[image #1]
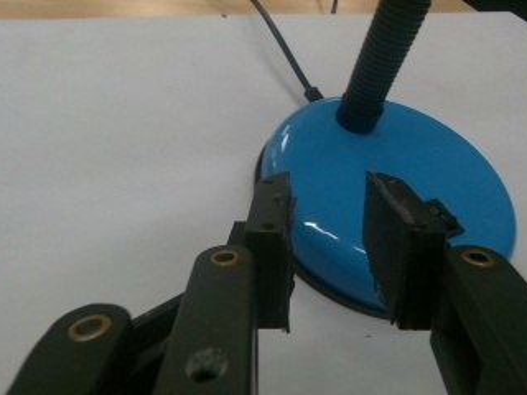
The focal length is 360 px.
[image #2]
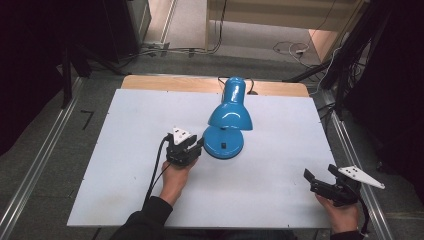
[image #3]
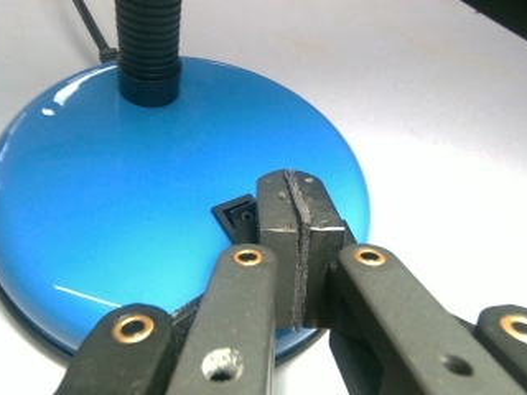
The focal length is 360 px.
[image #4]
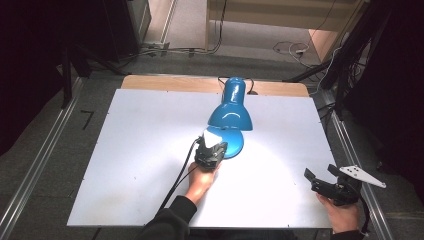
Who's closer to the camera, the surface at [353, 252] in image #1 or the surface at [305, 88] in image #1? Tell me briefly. The surface at [353, 252] in image #1 is nearer the lens.
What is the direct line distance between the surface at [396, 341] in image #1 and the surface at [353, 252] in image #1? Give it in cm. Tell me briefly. It's about 4.3 cm.
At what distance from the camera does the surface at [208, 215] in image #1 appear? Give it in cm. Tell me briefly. About 17.9 cm from the camera.
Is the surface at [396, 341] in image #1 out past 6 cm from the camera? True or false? True.
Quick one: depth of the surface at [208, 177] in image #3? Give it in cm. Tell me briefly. Maybe 12.1 cm.
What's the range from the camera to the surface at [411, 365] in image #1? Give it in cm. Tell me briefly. 14.2 cm from the camera.
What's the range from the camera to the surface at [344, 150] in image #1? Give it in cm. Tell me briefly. 18.6 cm.
